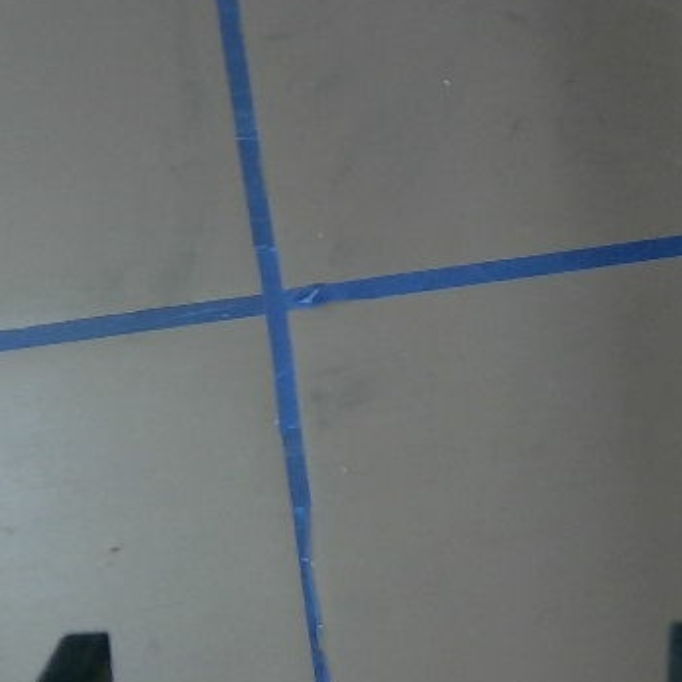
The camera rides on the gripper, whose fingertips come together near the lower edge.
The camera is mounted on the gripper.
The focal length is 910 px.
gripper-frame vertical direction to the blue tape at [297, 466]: Down
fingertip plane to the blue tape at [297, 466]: 27.4 centimetres
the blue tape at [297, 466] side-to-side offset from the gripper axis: Left by 2.4 centimetres
